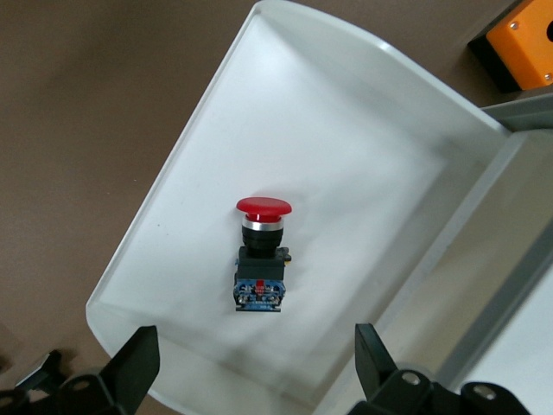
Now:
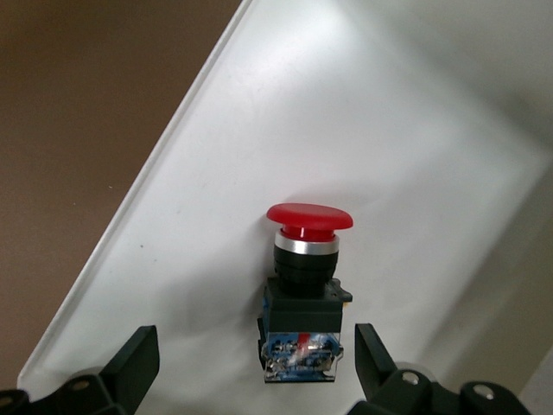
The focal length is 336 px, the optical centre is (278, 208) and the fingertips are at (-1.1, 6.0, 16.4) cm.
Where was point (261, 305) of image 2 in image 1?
[234, 263]
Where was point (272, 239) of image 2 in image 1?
[241, 220]
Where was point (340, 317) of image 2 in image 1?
[283, 270]
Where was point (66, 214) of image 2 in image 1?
[102, 201]
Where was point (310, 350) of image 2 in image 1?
[264, 291]
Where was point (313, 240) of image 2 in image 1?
[265, 222]
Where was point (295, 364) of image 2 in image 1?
[254, 299]
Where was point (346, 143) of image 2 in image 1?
[293, 156]
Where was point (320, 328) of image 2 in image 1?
[271, 277]
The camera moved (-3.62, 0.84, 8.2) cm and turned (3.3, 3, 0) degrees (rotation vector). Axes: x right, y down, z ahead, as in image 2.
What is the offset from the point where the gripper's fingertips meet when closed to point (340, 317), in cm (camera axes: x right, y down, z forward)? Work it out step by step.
Match in image 1: (283, 270)
Lens distortion: small
Corrected for the turn = (283, 270) rotated by (-3.3, -3, 0) degrees = (265, 290)
Shift in x = 265 - 340 = -75 px
Pixels from centre = 265 - 278 = -13 px
Depth = (focal length * move right - pixels from centre * move ahead) / shift = (336 * (-3.62) - (-13) * 8.2) / (-75) = (-1216.32 - (-106.6)) / (-75) = -1109.72 / (-75) = 14.8 cm
Right of the camera = (x - centre x) * depth / focal length = (340 - 278) * 14.8 / 336 = 2.7 cm
Down from the camera = (y - centre y) * depth / focal length = (317 - 208) * 14.8 / 336 = 4.8 cm
Offset = (right, down, depth) - fingertips = (2.7, 4.8, 14.8) - (-1.1, 6.0, 16.4) = (3.8, -1.2, -1.6) cm
Between the fingers? maybe
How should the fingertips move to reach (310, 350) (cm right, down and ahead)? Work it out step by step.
Match in image 1: (264, 291)
Lens distortion: small
Corrected for the turn = (264, 291) rotated by (-3.3, -3, 0) degrees = (246, 312)
Shift in x = 246 - 310 = -64 px
Pixels from centre = 246 - 278 = -32 px
Depth = (focal length * move right - pixels from centre * move ahead) / shift = (336 * (-3.62) - (-32) * 8.2) / (-64) = (-1216.32 - (-262.4)) / (-64) = -953.92 / (-64) = 14.9 cm
Right of the camera = (x - centre x) * depth / focal length = (310 - 278) * 14.9 / 336 = 1.4 cm
Down from the camera = (y - centre y) * depth / focal length = (350 - 208) * 14.9 / 336 = 6.3 cm
Offset = (right, down, depth) - fingertips = (1.4, 6.3, 14.9) - (-1.1, 6.0, 16.4) = (2.5, 0.3, -1.5) cm
Between the fingers? maybe
